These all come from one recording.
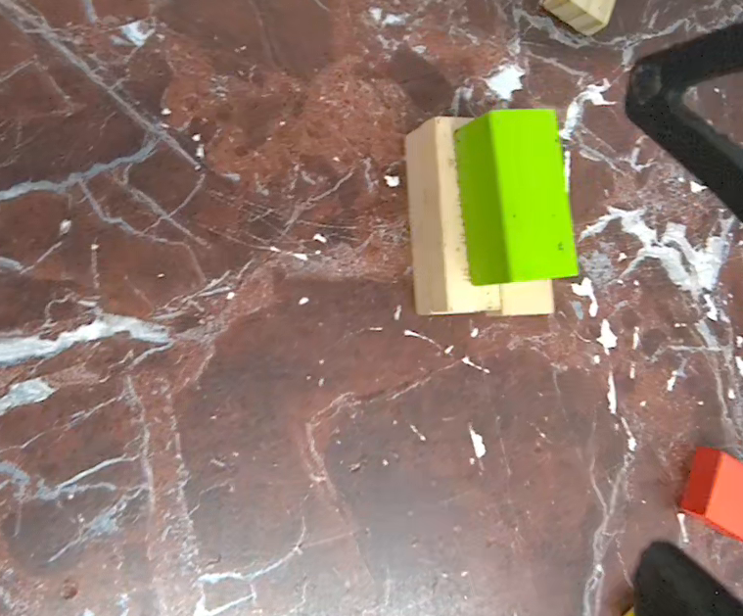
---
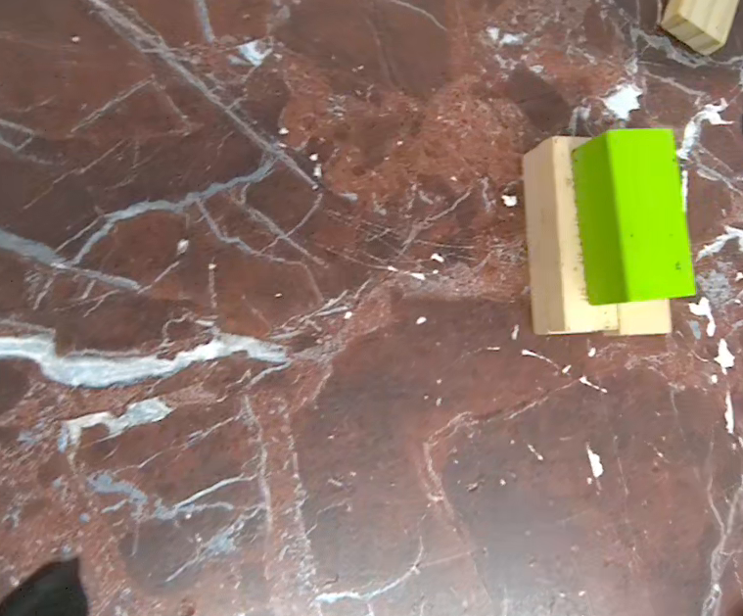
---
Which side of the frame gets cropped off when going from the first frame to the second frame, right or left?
right
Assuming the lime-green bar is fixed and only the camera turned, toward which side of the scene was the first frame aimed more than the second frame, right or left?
right
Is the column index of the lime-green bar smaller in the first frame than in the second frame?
yes
